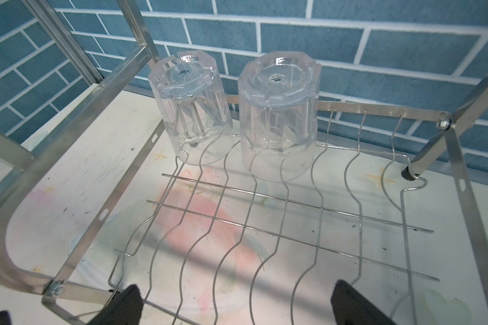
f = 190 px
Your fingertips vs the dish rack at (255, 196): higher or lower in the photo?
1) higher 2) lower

2

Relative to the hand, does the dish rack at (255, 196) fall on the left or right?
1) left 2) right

2

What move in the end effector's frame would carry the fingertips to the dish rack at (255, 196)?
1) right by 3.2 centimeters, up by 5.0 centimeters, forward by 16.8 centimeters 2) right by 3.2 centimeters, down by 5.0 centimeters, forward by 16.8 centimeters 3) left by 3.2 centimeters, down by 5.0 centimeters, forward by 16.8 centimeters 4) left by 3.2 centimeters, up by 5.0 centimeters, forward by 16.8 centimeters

2

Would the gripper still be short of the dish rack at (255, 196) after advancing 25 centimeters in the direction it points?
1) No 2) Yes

1

